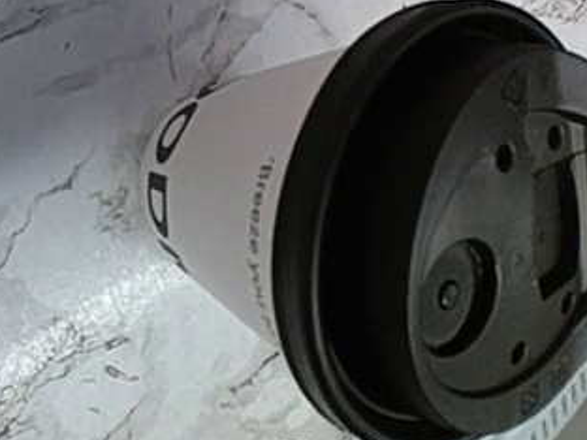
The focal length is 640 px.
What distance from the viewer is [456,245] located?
0.099 meters

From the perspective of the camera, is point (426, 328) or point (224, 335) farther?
point (224, 335)

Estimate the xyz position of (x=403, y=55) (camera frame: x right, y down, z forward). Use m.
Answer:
(0.018, -0.026, 0.098)

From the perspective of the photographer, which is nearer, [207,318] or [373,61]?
[373,61]

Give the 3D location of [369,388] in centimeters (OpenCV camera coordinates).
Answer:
(1.3, 2.7, 10.1)

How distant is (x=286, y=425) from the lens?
240 mm

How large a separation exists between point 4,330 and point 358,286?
0.416 ft

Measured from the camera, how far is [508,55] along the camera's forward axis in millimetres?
96

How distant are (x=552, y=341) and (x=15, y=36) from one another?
0.157 m

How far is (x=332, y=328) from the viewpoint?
0.098 meters

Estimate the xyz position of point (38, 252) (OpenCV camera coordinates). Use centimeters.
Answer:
(-7.5, 1.1, 17.8)

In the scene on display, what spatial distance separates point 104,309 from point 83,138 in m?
0.054

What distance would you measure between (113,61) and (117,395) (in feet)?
0.354

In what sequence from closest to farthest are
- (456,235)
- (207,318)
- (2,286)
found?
(456,235)
(2,286)
(207,318)

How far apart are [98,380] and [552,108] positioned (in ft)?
0.516

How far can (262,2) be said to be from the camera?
0.206m

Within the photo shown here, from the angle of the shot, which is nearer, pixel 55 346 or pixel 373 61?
pixel 373 61

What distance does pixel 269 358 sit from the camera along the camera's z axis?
0.754 ft

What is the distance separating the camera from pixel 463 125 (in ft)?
0.298

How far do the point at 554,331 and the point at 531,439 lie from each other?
10.60 inches

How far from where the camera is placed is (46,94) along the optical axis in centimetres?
17.1

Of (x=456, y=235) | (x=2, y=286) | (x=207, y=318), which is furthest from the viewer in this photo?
(x=207, y=318)

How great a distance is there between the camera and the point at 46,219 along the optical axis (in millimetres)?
177
